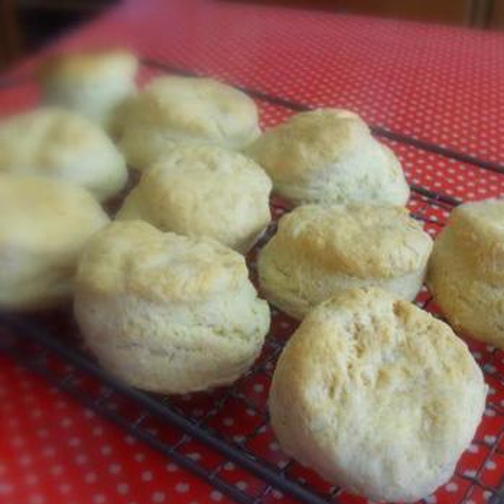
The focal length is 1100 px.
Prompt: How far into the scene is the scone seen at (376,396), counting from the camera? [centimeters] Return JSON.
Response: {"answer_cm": 32.7}

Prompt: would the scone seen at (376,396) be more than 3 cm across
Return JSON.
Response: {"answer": true}

